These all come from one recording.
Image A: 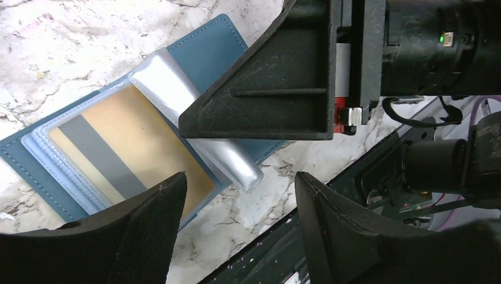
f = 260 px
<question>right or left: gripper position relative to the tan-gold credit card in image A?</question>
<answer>Right.</answer>
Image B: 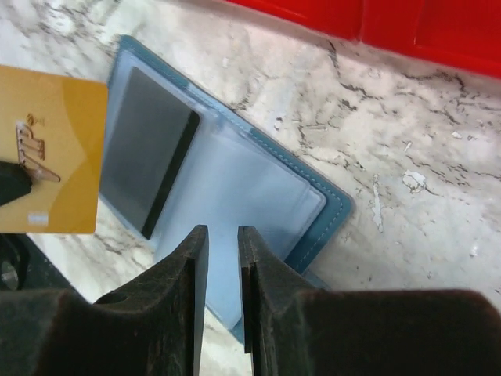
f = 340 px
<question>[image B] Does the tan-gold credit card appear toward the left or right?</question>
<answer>Left.</answer>
